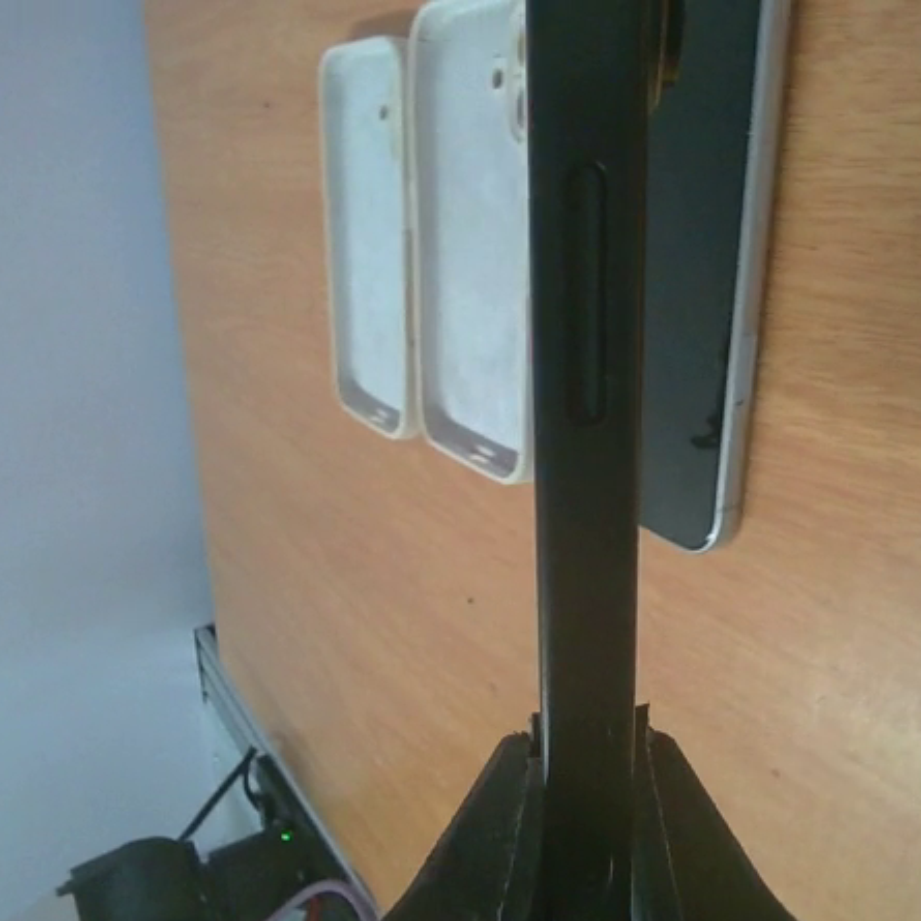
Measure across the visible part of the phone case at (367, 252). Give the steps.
True size ≈ 15.4 cm
Edge pixels: (360, 40), (374, 427)
Size in the image = √((374 - 360)² + (427 - 40)²) = 387 px
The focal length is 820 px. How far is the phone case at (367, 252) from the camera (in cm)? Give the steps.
Depth = focal length · true size / size in the image = 820 · 15.4 / 387 = 32.6 cm
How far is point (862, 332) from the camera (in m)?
0.170
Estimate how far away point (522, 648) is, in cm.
30.8
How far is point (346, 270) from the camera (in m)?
0.363
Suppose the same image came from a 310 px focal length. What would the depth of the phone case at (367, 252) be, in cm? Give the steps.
Depth = focal length · true size / size in the image = 310 · 15.4 / 387 = 12.3 cm
